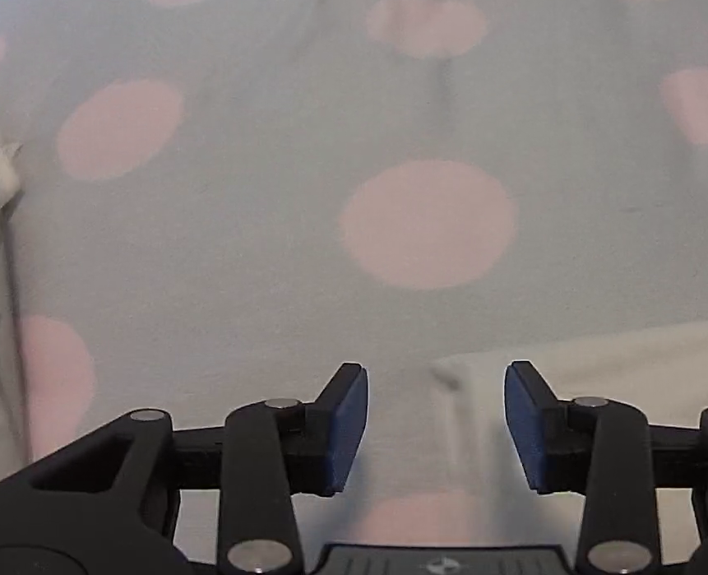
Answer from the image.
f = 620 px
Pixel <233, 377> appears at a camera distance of 22.0 centimeters.
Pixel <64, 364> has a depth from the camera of 22.5 centimeters.
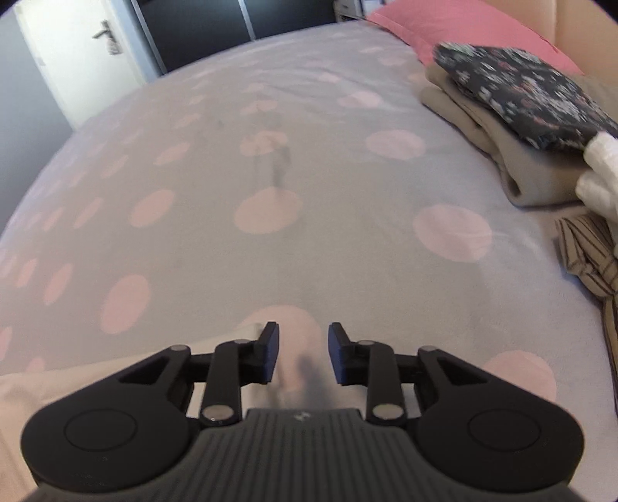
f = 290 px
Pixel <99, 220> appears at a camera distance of 36.6 centimeters.
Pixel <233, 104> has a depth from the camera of 51.5 centimeters.
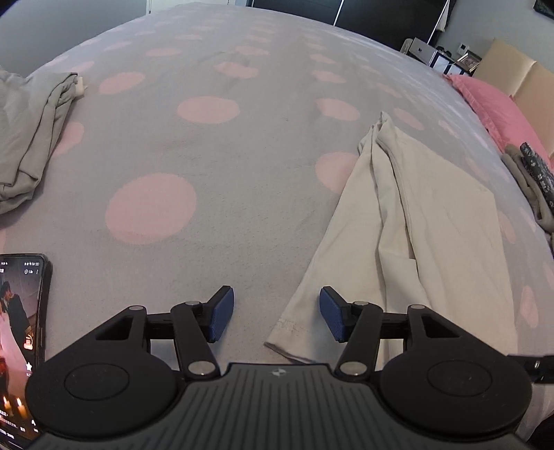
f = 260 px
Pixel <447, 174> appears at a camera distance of 30.7 centimeters.
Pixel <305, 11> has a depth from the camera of 166.3 centimeters.
